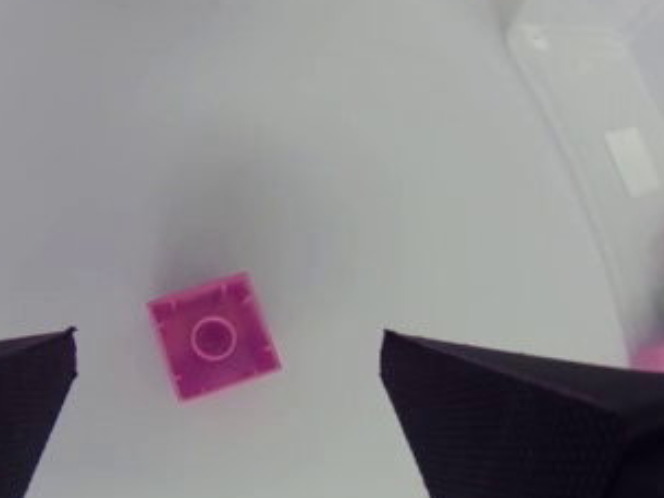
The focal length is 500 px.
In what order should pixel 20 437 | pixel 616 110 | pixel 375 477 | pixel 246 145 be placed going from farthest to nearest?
pixel 616 110 → pixel 246 145 → pixel 375 477 → pixel 20 437

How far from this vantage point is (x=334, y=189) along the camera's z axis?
19.2cm

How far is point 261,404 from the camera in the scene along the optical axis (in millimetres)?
162

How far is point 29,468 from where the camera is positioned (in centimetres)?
7.5

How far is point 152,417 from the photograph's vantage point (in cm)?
14.9

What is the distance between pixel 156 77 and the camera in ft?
0.60

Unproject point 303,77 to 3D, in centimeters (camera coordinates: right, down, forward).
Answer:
(-1.1, -7.2, 20.3)

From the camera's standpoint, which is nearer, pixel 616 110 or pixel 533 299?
pixel 533 299

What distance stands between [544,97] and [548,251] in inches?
3.44

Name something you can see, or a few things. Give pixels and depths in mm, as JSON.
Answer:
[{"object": "pink brick", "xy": [209, 334], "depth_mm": 145}]

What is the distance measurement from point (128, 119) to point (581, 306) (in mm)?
215

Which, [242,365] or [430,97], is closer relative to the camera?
[242,365]

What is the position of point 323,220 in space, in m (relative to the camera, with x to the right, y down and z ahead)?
(-0.003, -0.011, 0.187)

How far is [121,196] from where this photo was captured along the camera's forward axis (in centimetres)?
16.6

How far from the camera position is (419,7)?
0.24 metres

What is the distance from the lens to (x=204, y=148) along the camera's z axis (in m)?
0.18

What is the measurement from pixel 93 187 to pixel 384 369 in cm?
12.2

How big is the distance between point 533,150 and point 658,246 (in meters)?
0.10
